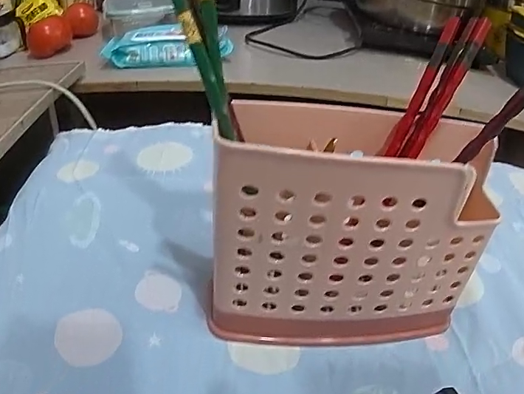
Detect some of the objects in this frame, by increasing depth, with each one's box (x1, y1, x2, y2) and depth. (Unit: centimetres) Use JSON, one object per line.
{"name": "red chopsticks", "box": [394, 18, 492, 159], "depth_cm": 23.6}
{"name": "pink plastic basket", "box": [210, 101, 500, 345], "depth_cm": 25.6}
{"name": "red chopsticks", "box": [378, 15, 461, 157], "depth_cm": 26.6}
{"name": "blue wet wipes pack", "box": [100, 24, 234, 69], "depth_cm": 62.9}
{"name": "red tomato", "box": [27, 16, 73, 58], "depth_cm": 68.3}
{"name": "red tomato", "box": [64, 1, 100, 38], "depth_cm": 76.3}

